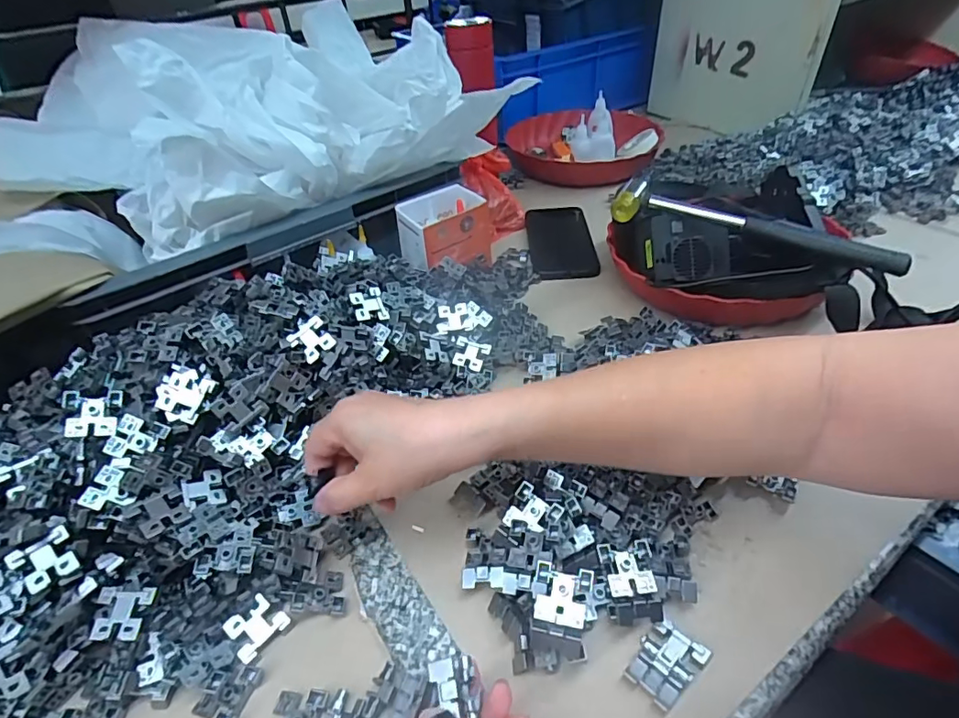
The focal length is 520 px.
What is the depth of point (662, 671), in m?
0.289
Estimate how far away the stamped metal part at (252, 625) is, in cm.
32.4
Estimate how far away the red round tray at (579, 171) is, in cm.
83.0
